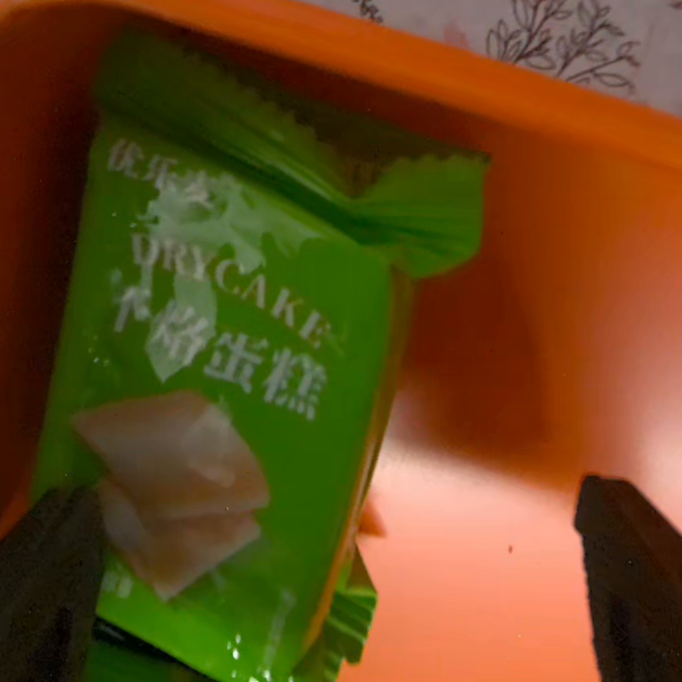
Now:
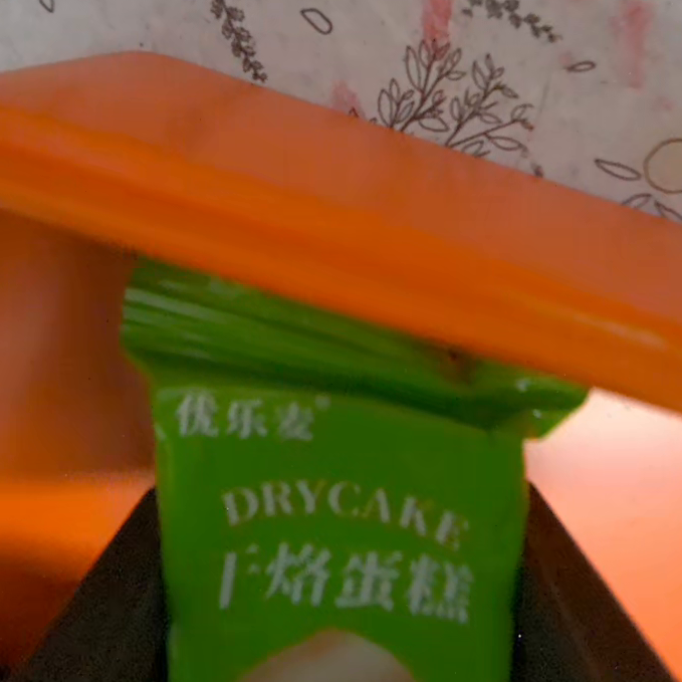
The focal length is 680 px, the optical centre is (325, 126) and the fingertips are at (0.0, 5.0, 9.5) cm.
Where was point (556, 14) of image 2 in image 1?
out of view
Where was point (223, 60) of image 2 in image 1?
[342, 5]
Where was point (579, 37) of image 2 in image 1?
out of view
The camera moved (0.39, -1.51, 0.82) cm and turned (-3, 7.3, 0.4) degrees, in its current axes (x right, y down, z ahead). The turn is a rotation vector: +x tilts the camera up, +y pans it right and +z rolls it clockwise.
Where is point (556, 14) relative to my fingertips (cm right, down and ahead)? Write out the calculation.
Same point in image 1: out of view, so can't triangulate
Depth by eye ≈ 9.8 cm
Right of the camera = (x − centre x) × depth ÷ focal length = (556 − 325) × 9.8 ÷ 680 = 3.3 cm
Down from the camera = (y − centre y) × depth ÷ focal length = (14 − 126) × 9.8 ÷ 680 = -1.6 cm
From the fingertips = (right, down, depth) − fingertips = (3.3, -1.6, 9.8) − (0.0, 5.0, 9.5) = (3.3, -6.6, 0.3) cm
Would closing now pinch that exact spot? no
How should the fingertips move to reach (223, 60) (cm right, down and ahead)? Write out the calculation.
Same point in image 1: (342, 5)
Lens distortion: small
Corrected for the turn = (342, 5) rotated by (3, -7.3, -0.4) degrees = (254, -33)
Parallax in y = -33 − 60 = -93 px
Pixels from centre = -33 − 126 = -159 px
Depth = (focal length × move down − pixels from centre × move ahead) ÷ parallax = (680 × (-1.51) − (-159) × 0.82) ÷ (-93) = (-1026.8 − (-130.38)) ÷ (-93) = -896.42 ÷ (-93) = 9.6 cm
Right of the camera = (x − centre x) × depth ÷ focal length = (223 − 325) × 9.6 ÷ 680 = -1.4 cm
Down from the camera = (y − centre y) × depth ÷ focal length = (60 − 126) × 9.6 ÷ 680 = -0.9 cm
From the fingertips = (right, down, depth) − fingertips = (-1.4, -0.9, 9.6) − (0.0, 5.0, 9.5) = (-1.4, -5.9, 0.1) cm
Would closing now pinch that exact spot? no
